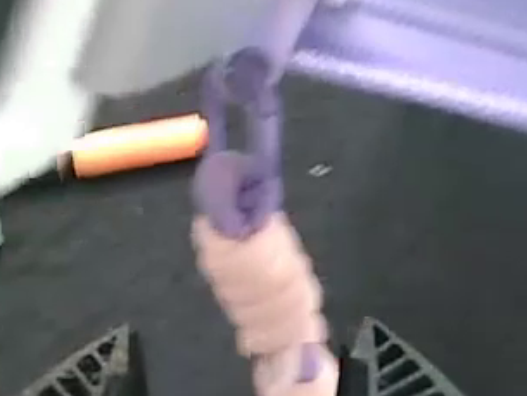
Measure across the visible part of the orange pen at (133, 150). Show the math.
Actual size ≈ 1.4 cm
Edge pixels: (129, 125), (137, 168)
Size in pixels = √((137 − 129)² + (168 − 125)²) = 44 px
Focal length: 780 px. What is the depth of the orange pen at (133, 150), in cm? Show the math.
Distance = focal length × actual size / size in pixels = 780 × 1.4 / 44 = 24.8 cm
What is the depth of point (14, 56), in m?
0.064
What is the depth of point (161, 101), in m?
0.268
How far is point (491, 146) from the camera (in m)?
0.266
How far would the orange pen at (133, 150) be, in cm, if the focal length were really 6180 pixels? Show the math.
Distance = focal length × actual size / size in pixels = 6180 × 1.4 / 44 = 196.6 cm
